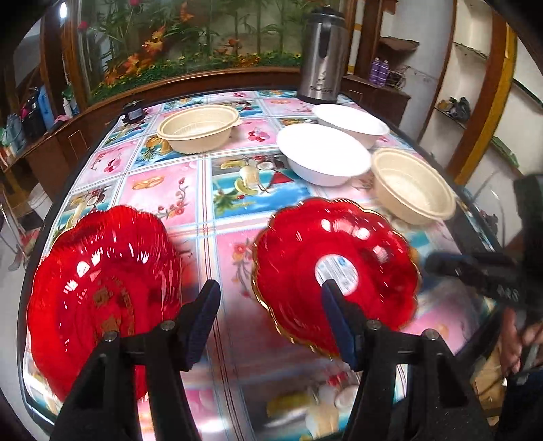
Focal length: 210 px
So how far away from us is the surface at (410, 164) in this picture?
0.281 m
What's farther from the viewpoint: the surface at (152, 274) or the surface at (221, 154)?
the surface at (221, 154)
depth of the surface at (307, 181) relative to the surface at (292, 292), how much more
0.106 m
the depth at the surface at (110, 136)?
0.396 m
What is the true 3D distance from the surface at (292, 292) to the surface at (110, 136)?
0.589 m
